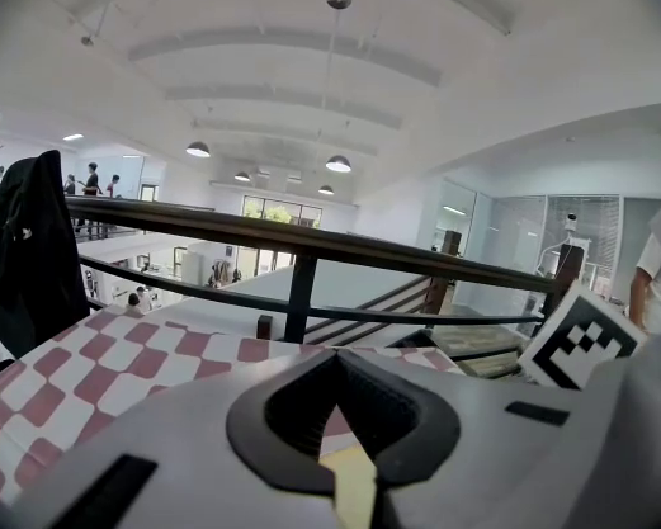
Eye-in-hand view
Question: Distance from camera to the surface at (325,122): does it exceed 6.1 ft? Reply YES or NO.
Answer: YES

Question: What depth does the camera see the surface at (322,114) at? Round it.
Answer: 11 ft

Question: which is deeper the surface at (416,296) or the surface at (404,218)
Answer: the surface at (404,218)

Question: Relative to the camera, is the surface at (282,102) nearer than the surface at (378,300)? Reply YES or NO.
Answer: NO

